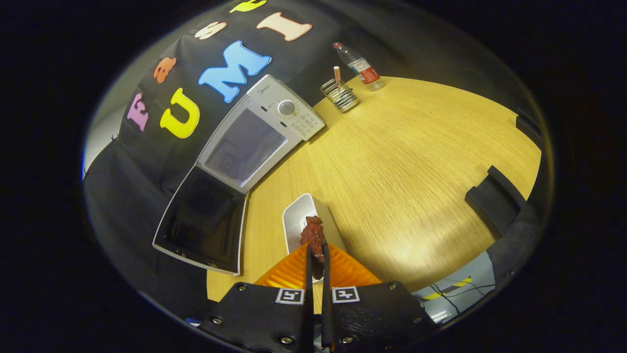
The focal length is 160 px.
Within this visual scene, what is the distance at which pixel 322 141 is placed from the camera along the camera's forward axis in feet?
1.355

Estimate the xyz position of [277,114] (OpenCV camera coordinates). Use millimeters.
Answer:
(-102, -198, 363)

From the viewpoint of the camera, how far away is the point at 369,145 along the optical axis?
27.9cm

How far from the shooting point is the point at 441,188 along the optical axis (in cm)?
15.1

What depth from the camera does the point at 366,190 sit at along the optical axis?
0.758 ft

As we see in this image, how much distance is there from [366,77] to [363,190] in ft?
1.233

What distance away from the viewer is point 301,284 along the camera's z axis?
7.9 cm

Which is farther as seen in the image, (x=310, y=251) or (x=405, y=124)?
(x=405, y=124)

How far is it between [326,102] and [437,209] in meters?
0.603

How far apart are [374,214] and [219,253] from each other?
37.9cm

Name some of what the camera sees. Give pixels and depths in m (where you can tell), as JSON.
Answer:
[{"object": "floor", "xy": [453, 294]}, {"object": "white rectangular dish", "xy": [296, 218], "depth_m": 0.267}, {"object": "white microwave", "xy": [288, 110], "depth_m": 0.358}, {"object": "wire holder", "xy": [340, 94]}, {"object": "wooden table", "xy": [401, 162], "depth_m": 0.211}, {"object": "plastic water bottle", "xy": [361, 66]}]

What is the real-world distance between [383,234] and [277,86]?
40.1 centimetres

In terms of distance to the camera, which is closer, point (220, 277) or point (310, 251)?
point (310, 251)

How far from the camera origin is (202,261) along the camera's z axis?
257mm

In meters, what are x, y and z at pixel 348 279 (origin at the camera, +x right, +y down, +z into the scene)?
(0.019, 0.071, 0.084)

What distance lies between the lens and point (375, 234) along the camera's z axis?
0.600 ft

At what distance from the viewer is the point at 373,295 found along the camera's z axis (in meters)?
0.058

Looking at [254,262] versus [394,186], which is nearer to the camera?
[394,186]
